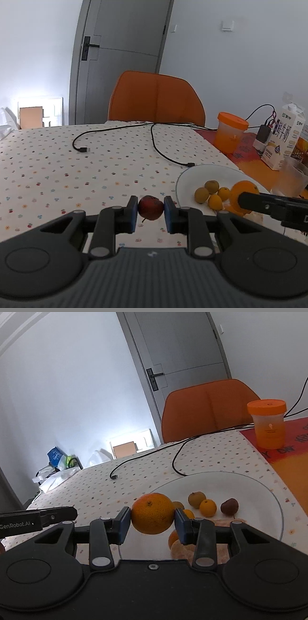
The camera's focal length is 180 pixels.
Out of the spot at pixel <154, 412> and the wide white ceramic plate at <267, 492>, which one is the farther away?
The spot at pixel <154, 412>.
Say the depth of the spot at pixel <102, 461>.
1.75 m.
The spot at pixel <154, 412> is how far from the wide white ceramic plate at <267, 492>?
1.64 m.
